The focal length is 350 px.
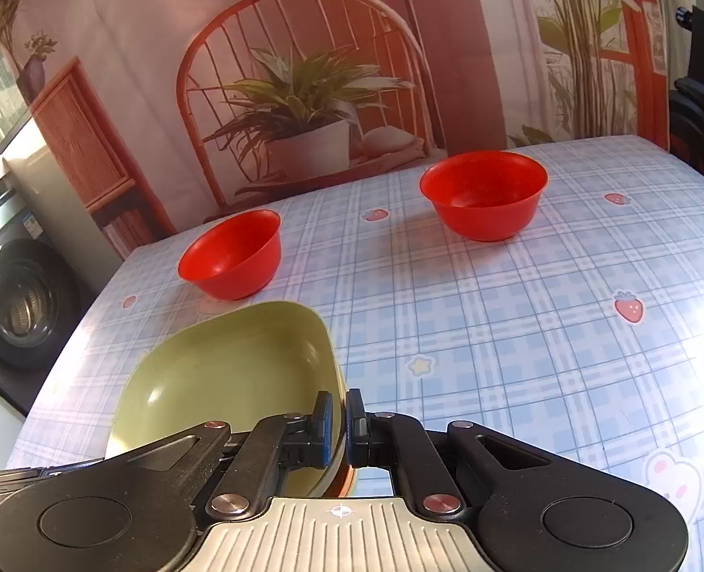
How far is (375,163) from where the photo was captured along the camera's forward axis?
1.964 feet

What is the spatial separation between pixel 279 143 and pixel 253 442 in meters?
0.579

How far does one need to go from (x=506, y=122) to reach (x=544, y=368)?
49.5 cm

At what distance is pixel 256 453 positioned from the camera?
7.2 cm

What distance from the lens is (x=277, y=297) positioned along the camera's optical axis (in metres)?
0.342

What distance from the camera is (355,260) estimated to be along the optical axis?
34.8 centimetres

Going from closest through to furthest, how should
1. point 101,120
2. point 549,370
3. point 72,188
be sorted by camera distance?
point 549,370 < point 101,120 < point 72,188

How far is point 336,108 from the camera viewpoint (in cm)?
53.4

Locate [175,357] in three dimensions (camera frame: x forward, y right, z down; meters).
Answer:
(0.194, -0.105, 0.041)

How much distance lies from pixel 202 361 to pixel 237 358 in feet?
0.076

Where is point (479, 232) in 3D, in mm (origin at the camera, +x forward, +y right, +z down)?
(291, 107, -46)

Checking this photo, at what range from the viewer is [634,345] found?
0.185 meters

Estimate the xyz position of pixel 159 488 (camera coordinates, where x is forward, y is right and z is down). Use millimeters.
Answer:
(53, -36, 38)

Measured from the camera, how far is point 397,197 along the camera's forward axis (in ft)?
1.378

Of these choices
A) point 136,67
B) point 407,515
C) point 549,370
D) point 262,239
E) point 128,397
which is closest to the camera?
point 407,515

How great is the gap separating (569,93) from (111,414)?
0.795 meters

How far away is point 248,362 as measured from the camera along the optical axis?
0.189 meters

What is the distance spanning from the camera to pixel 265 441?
0.259ft

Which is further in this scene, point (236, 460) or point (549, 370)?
point (549, 370)

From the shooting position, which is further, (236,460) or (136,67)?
(136,67)

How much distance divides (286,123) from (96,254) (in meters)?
1.106

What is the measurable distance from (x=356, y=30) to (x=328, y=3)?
0.061 metres

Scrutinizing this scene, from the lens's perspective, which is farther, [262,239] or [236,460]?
[262,239]
